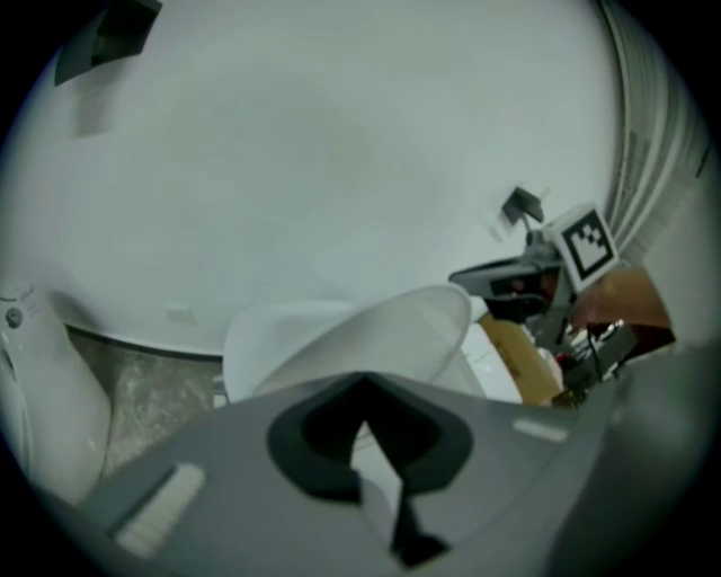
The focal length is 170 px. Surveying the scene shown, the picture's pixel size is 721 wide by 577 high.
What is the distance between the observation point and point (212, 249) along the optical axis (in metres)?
0.305

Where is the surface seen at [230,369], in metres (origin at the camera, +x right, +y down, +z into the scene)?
(-0.179, 0.109, 0.185)

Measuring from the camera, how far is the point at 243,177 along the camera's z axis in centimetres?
23.6

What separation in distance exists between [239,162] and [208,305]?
16.06 inches

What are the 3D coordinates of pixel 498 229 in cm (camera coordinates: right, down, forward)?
(51.7, -22.8, 51.8)

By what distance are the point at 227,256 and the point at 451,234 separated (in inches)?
24.27

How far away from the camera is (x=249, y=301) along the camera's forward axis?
0.443m

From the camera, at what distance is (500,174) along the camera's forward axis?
0.353 metres

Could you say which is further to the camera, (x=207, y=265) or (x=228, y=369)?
(x=207, y=265)

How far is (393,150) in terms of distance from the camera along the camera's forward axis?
276 mm

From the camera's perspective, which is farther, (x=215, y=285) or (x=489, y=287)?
(x=215, y=285)

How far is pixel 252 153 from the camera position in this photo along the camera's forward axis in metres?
0.214

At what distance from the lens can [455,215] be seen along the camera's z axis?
0.430 m

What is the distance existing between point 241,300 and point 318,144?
1.434 feet

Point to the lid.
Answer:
(390, 334)

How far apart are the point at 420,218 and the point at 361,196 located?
173 millimetres

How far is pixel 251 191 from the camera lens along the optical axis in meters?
0.258
